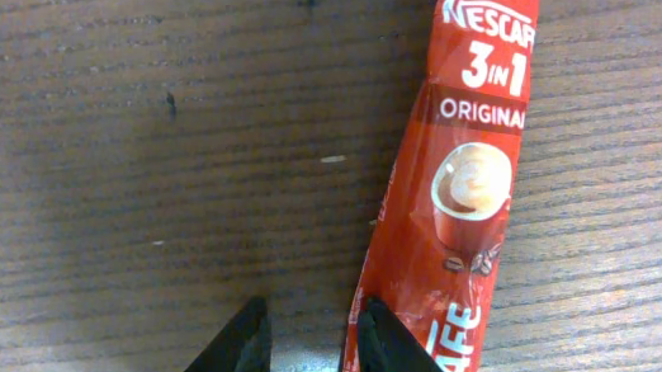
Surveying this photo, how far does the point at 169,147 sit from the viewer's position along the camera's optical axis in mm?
91

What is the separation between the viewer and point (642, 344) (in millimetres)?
110

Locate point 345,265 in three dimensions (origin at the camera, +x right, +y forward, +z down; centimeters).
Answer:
(0.3, 9.9, 1.9)

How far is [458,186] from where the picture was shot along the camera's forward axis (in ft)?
0.284

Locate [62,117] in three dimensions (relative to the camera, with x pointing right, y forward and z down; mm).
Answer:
(-60, 88, -15)

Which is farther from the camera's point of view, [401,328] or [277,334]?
[277,334]

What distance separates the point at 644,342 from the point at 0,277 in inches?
6.22

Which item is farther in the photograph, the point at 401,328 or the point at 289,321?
the point at 289,321

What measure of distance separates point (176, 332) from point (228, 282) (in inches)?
0.68

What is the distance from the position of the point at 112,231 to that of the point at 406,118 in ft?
0.238

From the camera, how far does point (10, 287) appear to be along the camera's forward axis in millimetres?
91

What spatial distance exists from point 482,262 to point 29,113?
0.104m

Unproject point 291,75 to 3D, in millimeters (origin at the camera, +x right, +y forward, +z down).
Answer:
(-9, 92, -25)

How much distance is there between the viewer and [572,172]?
102 millimetres

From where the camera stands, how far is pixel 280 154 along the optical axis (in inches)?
3.70

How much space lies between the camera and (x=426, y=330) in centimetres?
9.1

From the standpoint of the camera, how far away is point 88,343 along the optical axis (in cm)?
9.4

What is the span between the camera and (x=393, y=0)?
0.093m

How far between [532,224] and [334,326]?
2.13 inches

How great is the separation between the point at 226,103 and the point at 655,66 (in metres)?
0.103
